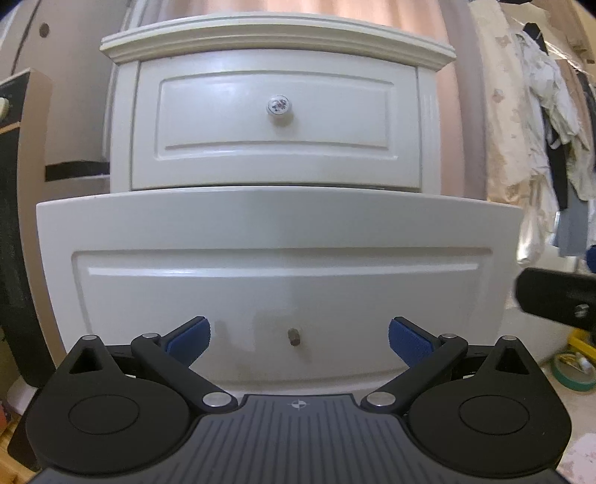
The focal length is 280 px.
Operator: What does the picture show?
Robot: A black gripper with blue pads faces a white chest with two drawer fronts, with curtains behind it and clothes hanging on the right.
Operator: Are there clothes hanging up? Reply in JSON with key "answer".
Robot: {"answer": "yes"}
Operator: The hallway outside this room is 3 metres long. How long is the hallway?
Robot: 3 metres
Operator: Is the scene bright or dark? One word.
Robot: Bright
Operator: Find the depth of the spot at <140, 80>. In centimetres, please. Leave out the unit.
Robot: 28.7
